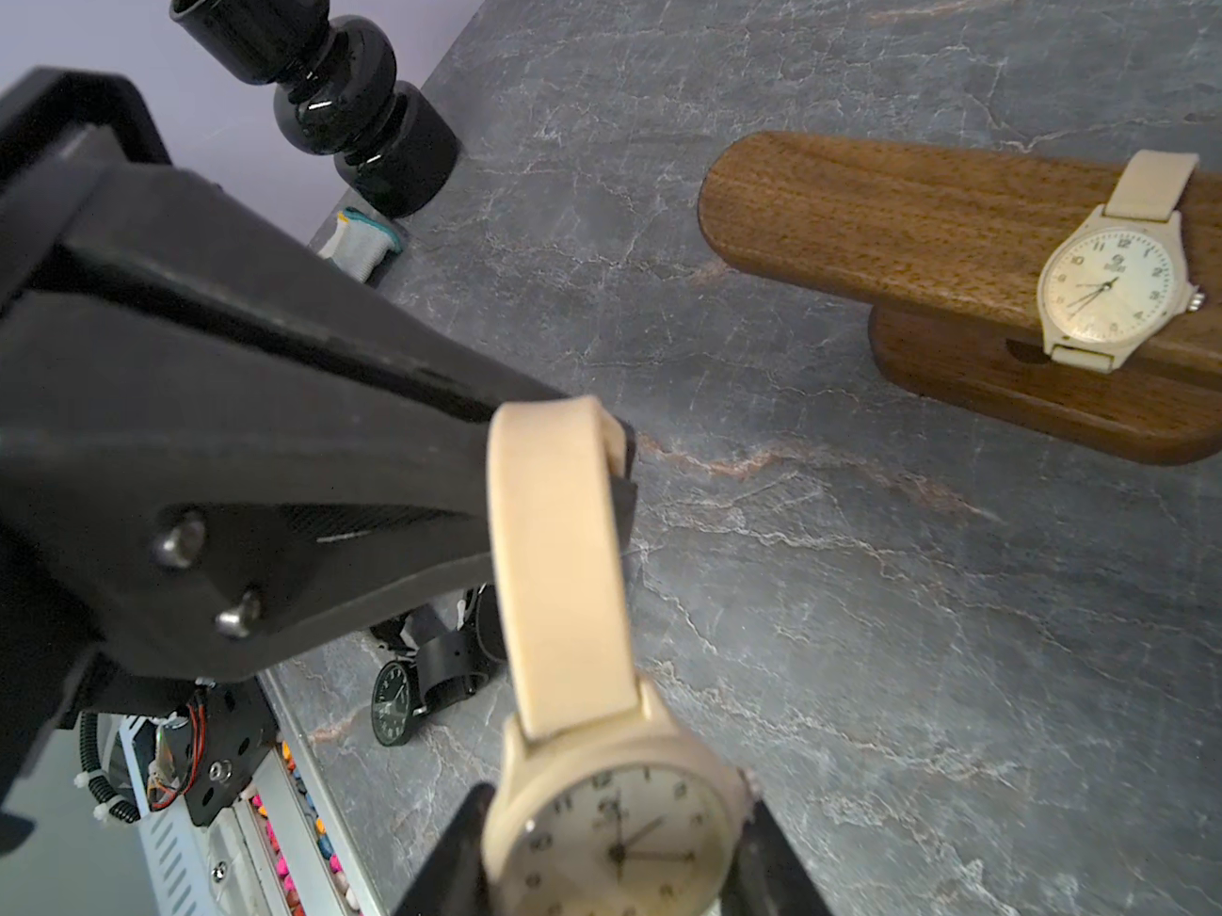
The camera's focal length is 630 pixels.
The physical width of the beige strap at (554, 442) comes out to 0.015 meters.
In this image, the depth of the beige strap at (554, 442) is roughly 0.077 meters.
